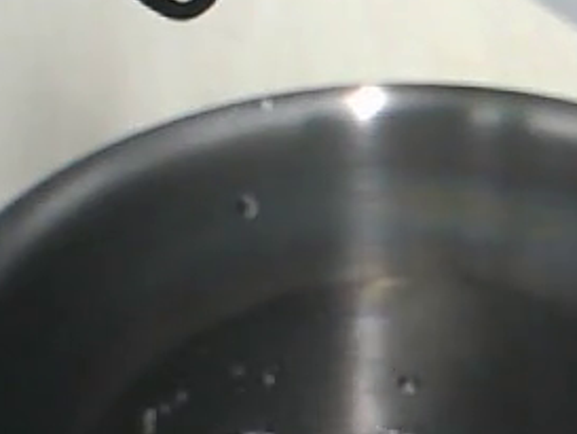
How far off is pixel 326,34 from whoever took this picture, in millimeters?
Around 346 mm.

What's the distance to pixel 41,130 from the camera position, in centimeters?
Estimated at 31.0 cm.

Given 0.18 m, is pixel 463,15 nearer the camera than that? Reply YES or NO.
NO

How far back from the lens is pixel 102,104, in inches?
Approximately 12.6 in.

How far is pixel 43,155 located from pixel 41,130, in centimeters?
That's roughly 1.3 cm.

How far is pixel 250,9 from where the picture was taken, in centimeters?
Close to 36.0 cm.

